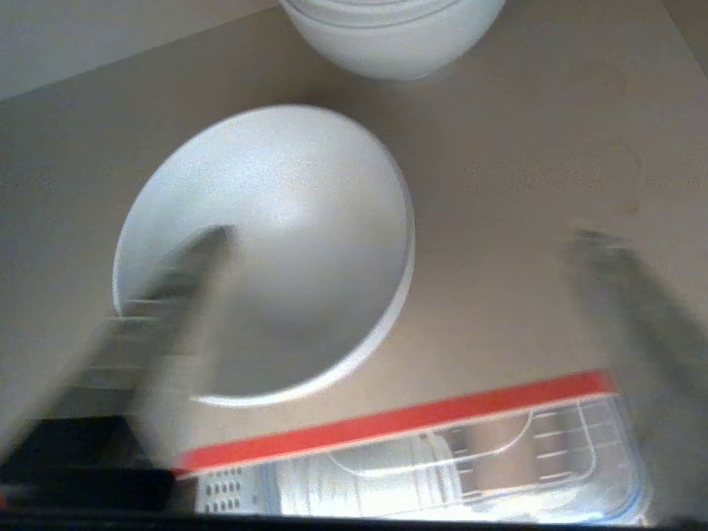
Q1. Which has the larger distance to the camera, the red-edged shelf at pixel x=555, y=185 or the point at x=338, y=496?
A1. point at x=338, y=496

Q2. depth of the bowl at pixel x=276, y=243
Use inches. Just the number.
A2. 9.2

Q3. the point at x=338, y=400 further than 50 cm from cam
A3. no

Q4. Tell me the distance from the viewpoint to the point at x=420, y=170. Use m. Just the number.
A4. 0.252

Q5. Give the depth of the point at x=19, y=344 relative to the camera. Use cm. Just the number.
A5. 27.4

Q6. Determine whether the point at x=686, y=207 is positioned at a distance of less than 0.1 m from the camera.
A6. no

